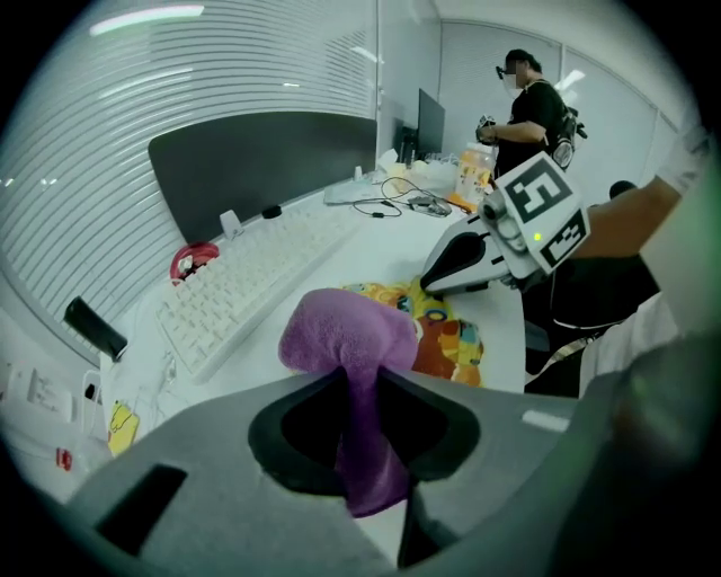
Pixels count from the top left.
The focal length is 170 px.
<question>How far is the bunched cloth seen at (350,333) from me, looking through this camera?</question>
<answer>4.1 in</answer>
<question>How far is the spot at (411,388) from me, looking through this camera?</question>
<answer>2.8 in</answer>
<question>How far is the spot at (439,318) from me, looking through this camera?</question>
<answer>7.7 in</answer>
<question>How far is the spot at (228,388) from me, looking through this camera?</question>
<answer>5.3 in</answer>
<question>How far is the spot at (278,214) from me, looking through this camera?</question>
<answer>15.6 in</answer>
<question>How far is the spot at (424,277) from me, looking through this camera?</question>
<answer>8.3 in</answer>
